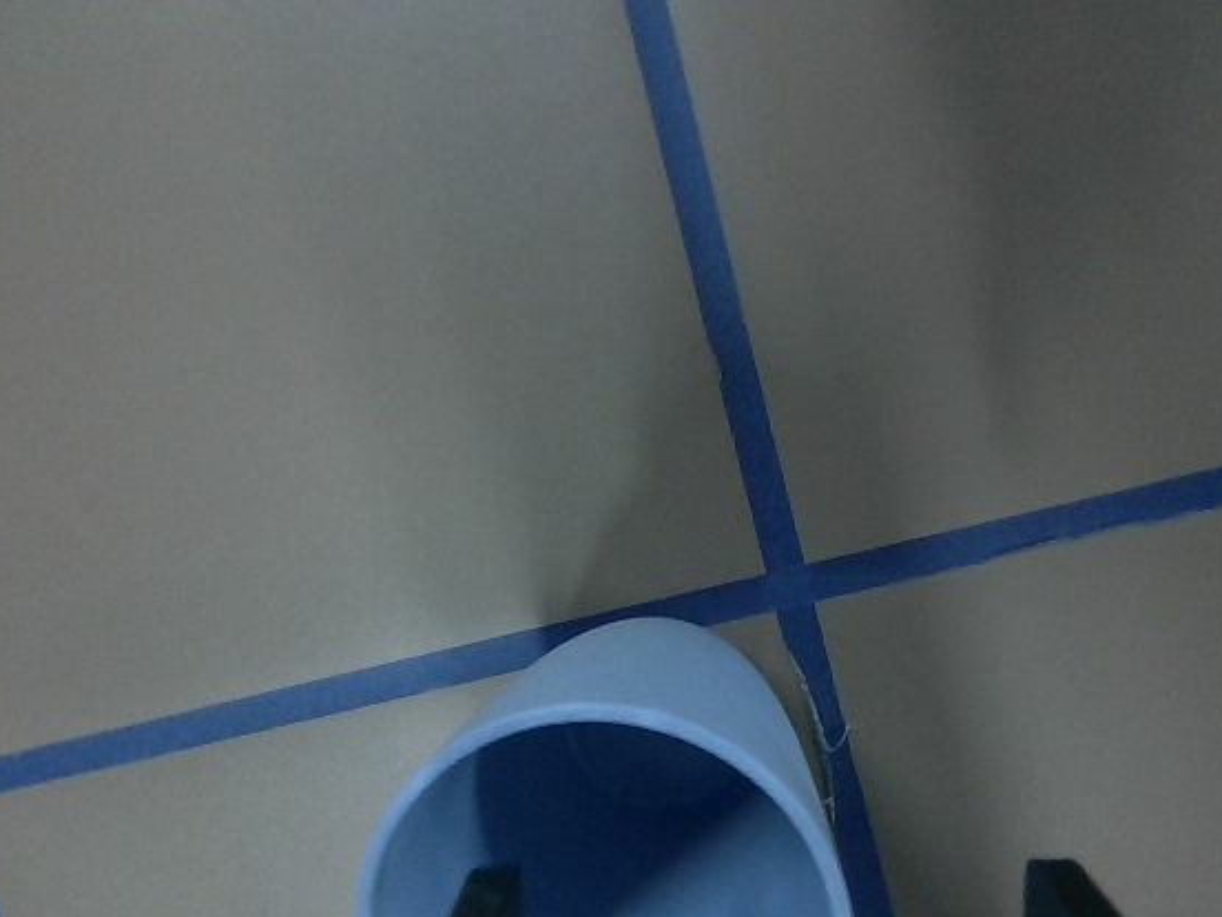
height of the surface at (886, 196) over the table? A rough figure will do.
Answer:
0 millimetres
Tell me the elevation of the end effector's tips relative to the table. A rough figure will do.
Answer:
97 millimetres
